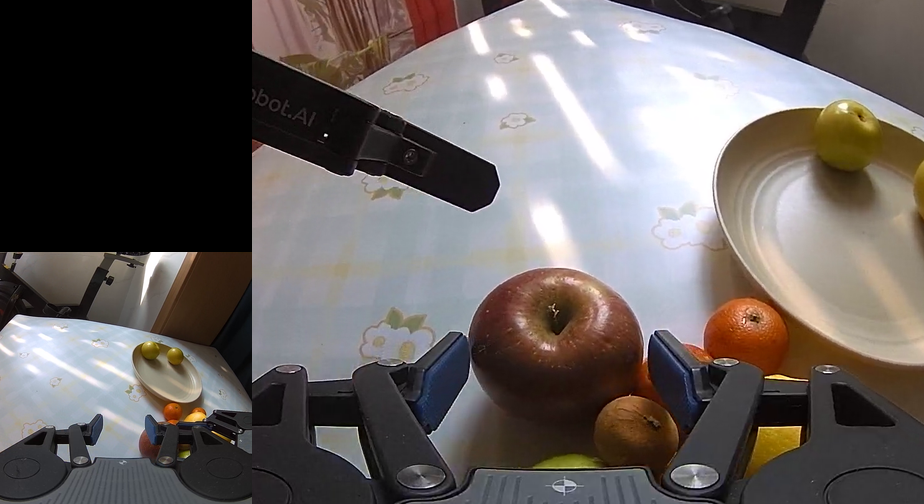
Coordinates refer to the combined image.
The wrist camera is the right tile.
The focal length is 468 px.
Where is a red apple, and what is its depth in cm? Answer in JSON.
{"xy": [556, 340], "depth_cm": 13.6}
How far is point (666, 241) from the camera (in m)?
0.25
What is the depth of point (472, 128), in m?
0.35
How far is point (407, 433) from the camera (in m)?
0.07
